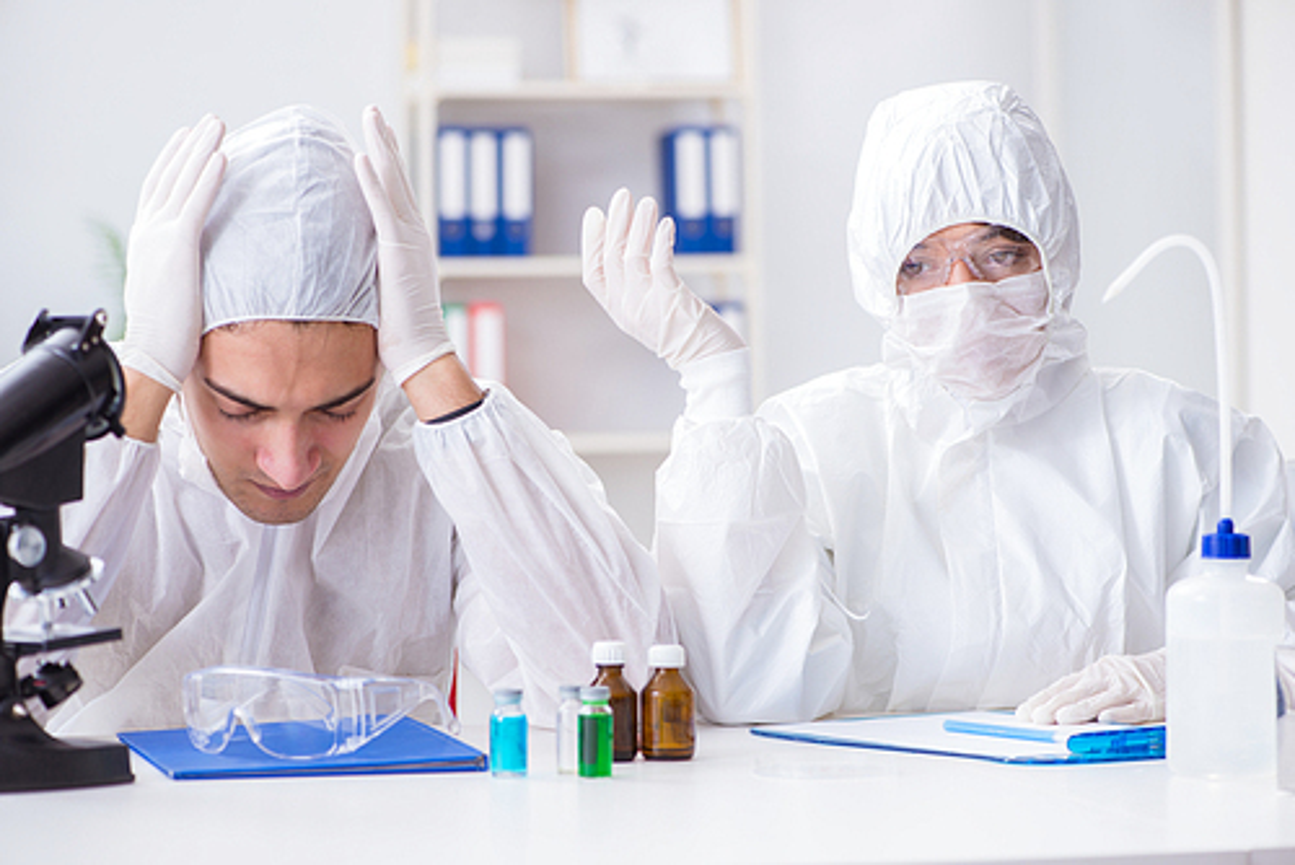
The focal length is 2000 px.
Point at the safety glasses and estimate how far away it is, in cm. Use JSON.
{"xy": [299, 708], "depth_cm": 138.1}
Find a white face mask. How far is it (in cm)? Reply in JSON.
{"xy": [977, 335], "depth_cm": 177.3}
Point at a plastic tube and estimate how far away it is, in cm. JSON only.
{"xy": [1218, 345], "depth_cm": 139.8}
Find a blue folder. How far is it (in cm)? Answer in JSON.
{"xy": [257, 762], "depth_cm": 135.6}
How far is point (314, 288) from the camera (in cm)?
153.9
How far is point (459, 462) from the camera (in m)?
1.539
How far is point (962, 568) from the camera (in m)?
1.779
